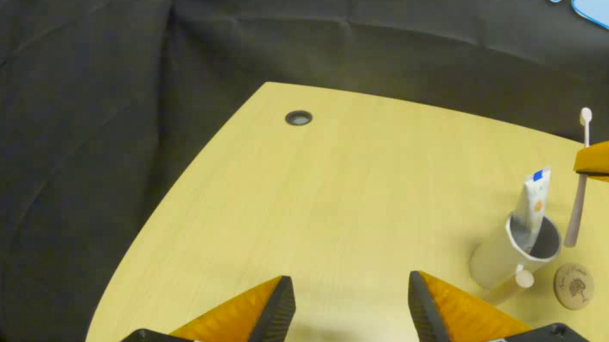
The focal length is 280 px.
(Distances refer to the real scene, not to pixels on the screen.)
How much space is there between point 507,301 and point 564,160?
0.48 m

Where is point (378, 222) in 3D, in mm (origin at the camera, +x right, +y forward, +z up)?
(101, 367, -82)

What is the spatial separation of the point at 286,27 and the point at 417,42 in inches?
12.80

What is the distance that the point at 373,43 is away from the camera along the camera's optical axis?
57.4 cm

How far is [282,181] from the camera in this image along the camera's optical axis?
427mm

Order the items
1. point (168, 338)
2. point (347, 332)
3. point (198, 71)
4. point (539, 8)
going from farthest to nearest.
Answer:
1. point (198, 71)
2. point (539, 8)
3. point (347, 332)
4. point (168, 338)

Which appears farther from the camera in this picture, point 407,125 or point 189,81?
point 189,81

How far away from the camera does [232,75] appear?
742 millimetres

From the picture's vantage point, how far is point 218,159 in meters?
0.47

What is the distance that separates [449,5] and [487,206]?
0.50 m

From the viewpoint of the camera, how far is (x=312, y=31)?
0.60 metres

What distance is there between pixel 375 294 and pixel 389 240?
89 millimetres

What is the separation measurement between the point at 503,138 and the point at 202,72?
852mm

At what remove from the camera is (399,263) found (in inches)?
12.41

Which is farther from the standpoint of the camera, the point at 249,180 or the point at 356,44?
the point at 356,44

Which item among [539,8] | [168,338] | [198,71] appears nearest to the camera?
[168,338]

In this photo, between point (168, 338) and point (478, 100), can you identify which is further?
point (478, 100)

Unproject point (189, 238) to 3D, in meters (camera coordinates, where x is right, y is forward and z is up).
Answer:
(-0.161, 0.348, -0.104)

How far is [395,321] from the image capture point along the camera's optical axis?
10.13 inches

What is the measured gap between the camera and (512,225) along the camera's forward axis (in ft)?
0.81

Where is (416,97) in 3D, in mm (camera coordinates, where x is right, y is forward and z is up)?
(276, 628, 212)

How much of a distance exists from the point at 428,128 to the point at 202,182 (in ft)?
1.51

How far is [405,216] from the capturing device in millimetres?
372
